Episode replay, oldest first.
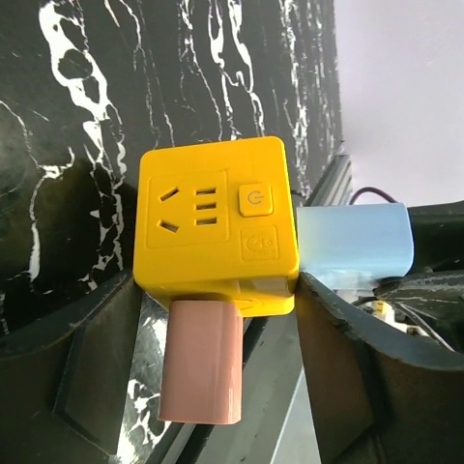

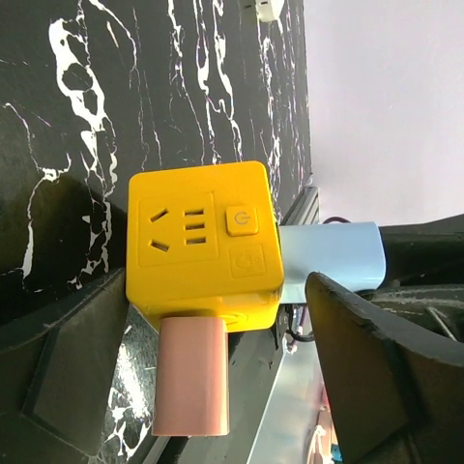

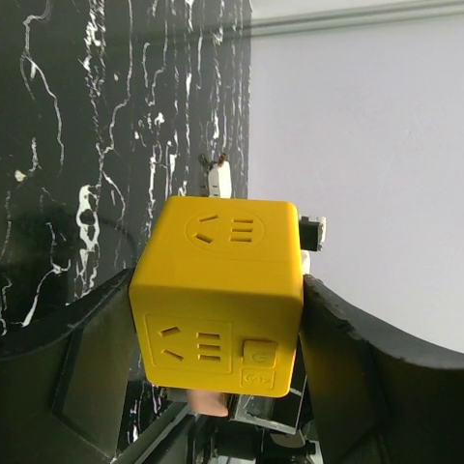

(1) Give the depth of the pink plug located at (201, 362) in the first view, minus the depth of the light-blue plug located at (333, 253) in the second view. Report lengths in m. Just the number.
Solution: -0.022
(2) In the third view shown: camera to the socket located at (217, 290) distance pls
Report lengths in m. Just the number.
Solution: 0.119
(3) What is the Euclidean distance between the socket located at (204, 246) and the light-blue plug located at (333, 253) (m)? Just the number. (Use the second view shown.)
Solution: 0.054
